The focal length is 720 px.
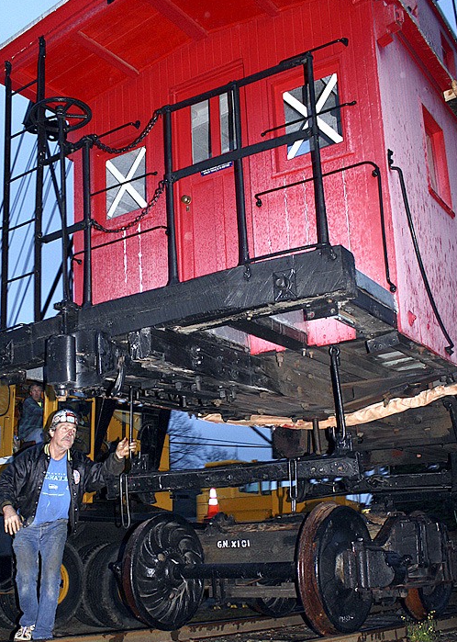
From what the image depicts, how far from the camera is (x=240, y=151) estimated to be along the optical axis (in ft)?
14.8

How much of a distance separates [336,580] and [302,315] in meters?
2.02

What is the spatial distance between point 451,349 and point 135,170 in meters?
3.21

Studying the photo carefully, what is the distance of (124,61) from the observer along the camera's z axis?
6559 millimetres

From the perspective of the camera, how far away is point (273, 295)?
167 inches

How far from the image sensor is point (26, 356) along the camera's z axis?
16.7 ft

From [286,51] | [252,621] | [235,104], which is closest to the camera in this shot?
[235,104]

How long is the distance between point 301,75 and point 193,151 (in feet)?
3.97

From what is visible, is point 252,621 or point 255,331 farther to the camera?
point 252,621

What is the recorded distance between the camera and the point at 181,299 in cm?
456

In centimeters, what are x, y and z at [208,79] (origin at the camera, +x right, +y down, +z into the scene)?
(-17, -209, 626)

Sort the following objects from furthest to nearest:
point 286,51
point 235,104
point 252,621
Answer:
point 252,621, point 286,51, point 235,104

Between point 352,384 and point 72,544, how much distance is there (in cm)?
358

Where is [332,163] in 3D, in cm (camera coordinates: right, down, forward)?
(80, -121, 554)

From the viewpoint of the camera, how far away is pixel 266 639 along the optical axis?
656 centimetres

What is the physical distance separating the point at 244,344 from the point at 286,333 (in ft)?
1.86

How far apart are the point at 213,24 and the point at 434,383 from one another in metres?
3.64

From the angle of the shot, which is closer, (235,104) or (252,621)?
(235,104)

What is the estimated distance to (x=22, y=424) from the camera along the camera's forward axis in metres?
8.42

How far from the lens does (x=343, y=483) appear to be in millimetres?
5731

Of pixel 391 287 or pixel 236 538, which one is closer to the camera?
pixel 391 287

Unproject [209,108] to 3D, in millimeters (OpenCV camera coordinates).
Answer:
(-166, -1866, 6362)

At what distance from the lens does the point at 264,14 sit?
6002mm
